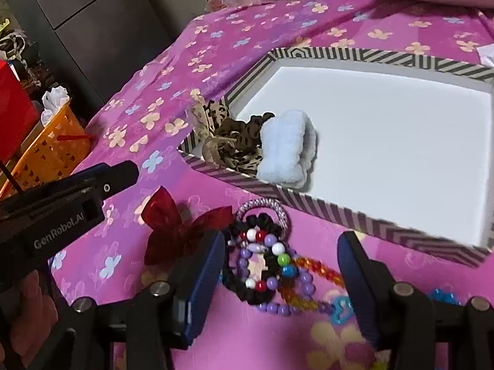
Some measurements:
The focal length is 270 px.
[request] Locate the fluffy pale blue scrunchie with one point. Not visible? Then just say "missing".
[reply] <286, 147>
